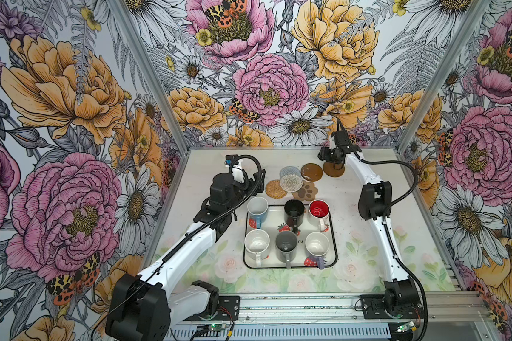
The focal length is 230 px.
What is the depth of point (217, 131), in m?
1.208
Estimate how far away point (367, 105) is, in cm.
109.3
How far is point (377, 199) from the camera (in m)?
0.775
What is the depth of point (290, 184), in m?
1.078
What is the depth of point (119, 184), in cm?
78.2
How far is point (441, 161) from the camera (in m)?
0.972
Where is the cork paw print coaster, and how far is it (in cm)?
(308, 191), 106.0 cm
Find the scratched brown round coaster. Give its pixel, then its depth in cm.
(311, 172), 114.6 cm
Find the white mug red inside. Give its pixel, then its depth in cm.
(318, 210), 96.5 cm
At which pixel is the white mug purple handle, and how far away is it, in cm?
(317, 244), 87.1 cm
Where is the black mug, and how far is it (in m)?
(294, 209), 0.935 m
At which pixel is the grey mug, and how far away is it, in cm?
(286, 242), 87.3 cm
